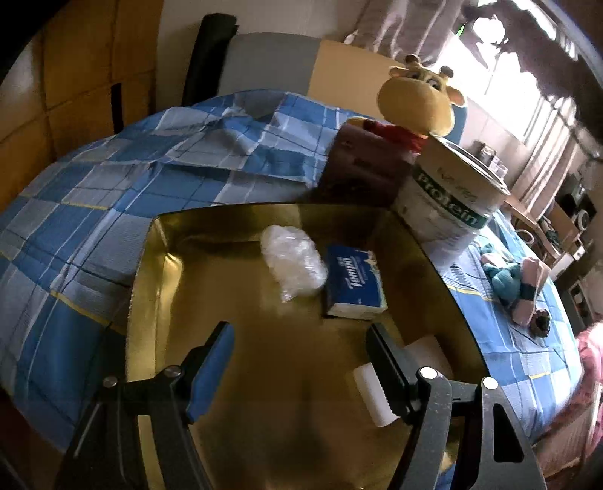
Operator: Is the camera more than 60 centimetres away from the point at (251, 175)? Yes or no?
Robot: no
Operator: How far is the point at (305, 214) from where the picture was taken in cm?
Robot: 26 centimetres
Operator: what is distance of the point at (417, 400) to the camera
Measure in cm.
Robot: 6 centimetres
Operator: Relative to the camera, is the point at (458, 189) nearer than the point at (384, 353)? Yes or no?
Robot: no
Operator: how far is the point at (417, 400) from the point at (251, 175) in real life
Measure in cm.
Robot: 37 centimetres
